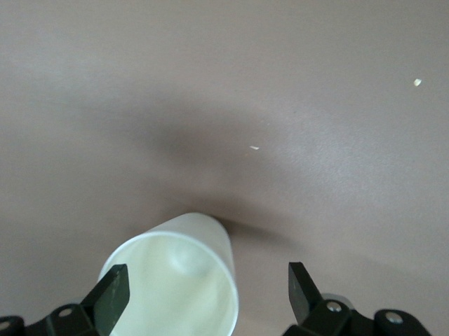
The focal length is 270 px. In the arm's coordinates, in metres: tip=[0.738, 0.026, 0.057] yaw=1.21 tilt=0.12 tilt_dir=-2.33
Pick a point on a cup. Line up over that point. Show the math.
Cup: at (197, 286)
Spot straight below the gripper: (219, 238)
Offset right in the picture ≈ -0.016 m
Offset up in the picture ≈ -0.034 m
Picture right, in the arm's axes = (cos(yaw), sin(yaw)) = (cos(1.21), sin(1.21)) = (0.353, 0.936)
Picture up, in the arm's axes = (-sin(yaw), cos(yaw)) = (-0.936, 0.353)
Move = offset right · picture right + offset up · picture up = -0.016 · (0.353, 0.936) + (-0.034) · (-0.936, 0.353) = (0.026, -0.027) m
Goal = tip + move = (0.738, 0.026) + (0.026, -0.027) = (0.764, -0.001) m
Length of the move = √(0.026² + (-0.027)²) = 0.037 m
Already lined up (within 0.02 m)? 0.037 ≥ 0.02, so no
